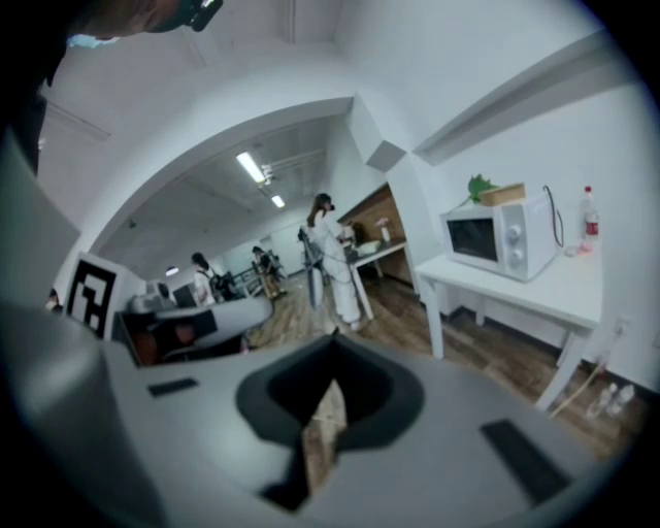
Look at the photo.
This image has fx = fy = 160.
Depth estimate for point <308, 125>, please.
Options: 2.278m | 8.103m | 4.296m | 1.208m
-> 2.278m
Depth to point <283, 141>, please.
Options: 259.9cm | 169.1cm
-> 259.9cm
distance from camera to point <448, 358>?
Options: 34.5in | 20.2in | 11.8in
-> 34.5in
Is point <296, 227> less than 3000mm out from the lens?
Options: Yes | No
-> No
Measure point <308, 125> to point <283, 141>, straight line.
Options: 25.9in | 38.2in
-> 25.9in
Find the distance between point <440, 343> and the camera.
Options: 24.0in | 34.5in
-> 34.5in
